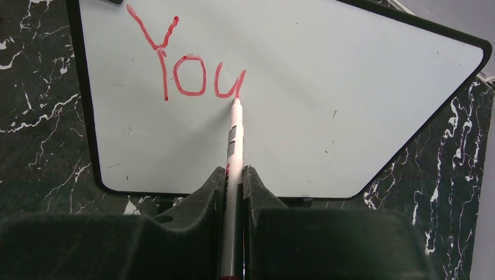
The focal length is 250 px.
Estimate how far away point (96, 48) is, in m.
0.15
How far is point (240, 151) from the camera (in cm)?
15.2
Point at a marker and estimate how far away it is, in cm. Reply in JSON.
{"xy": [231, 256], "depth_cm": 9.7}
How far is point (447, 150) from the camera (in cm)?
45.5
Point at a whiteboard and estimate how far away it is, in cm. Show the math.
Pixel: (355, 74)
Edges: (83, 99), (448, 99)
Span in the image = 448 - 83 = 365 px
Actual span: about 28.0 cm
Distance = focal length * actual span / span in the image = 250 * 28.0 / 365 = 19.2 cm
